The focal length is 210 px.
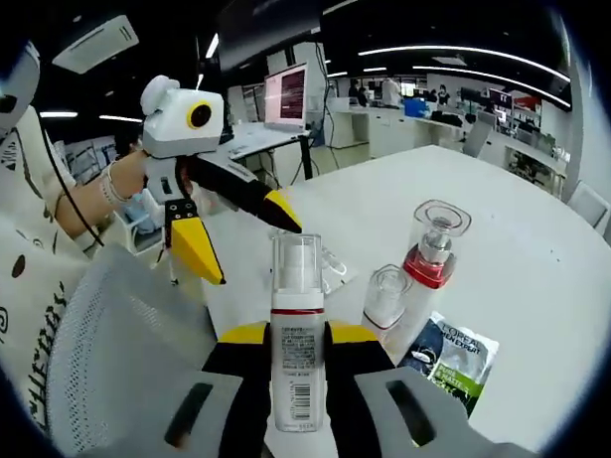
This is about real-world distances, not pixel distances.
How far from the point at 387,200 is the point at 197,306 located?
1.488ft

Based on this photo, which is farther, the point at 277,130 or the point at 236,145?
the point at 277,130

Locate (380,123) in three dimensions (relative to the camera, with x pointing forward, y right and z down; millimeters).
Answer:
(2442, 1007, -1409)

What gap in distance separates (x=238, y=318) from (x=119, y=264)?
172 millimetres

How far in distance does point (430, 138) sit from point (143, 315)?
115.21 inches

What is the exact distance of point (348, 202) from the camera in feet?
1.606

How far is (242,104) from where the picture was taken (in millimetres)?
4271

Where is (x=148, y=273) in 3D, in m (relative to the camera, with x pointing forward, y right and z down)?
(0.207, -0.197, 0.057)

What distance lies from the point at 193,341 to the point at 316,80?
4.489 meters

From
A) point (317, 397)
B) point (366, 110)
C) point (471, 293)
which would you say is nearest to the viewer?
point (317, 397)

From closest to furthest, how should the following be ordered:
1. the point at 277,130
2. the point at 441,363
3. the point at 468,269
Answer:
the point at 441,363, the point at 468,269, the point at 277,130

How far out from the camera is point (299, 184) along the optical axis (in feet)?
2.016

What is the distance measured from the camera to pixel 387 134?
241.0cm

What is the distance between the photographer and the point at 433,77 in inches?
136.11

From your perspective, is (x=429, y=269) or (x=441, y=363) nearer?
(x=429, y=269)

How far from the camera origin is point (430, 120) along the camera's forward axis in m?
1.862

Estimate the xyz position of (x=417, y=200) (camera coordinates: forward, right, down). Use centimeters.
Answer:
(46.2, 27.7, -7.1)

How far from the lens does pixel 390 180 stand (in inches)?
22.38

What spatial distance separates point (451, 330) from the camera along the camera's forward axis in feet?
0.630

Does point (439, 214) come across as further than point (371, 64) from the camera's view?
No

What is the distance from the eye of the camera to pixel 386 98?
3.021 m

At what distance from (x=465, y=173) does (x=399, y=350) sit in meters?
0.708

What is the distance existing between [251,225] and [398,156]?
0.653 metres
